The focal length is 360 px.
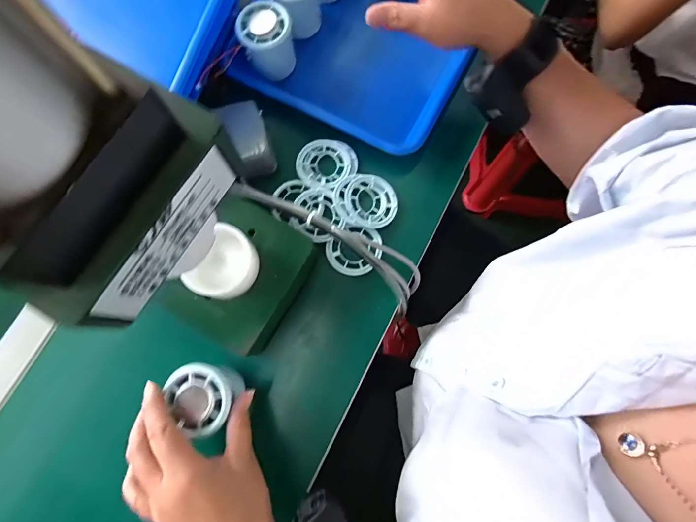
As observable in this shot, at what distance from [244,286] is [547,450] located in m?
0.247

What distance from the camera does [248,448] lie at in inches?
11.51

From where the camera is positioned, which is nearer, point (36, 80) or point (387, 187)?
point (36, 80)

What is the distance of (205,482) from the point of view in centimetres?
25.9

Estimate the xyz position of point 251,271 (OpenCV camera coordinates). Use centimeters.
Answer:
(-8.5, 0.9, 32.1)

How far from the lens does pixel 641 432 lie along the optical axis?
7.30 inches

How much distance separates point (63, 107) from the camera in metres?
0.110

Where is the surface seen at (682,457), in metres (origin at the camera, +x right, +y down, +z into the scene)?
(0.155, 0.091, 0.169)

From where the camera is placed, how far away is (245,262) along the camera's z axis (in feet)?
1.046

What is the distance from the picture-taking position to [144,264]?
14.3 cm

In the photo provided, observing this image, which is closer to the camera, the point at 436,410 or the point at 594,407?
the point at 594,407

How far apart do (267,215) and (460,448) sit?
0.255m

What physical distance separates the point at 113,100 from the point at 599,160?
39.0 cm

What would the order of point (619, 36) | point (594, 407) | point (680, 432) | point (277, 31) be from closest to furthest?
point (680, 432)
point (594, 407)
point (277, 31)
point (619, 36)

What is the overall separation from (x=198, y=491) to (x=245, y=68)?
1.307 feet

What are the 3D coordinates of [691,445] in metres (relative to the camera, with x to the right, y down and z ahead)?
(0.159, 0.085, 0.168)

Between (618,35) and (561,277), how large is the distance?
1.382 feet

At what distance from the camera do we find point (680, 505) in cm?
15.9

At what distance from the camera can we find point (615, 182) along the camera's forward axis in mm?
319

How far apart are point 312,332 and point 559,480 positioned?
235 millimetres

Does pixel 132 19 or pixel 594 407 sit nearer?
pixel 594 407

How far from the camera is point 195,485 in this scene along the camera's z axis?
0.832 ft

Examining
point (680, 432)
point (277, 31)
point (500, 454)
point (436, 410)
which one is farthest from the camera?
point (277, 31)
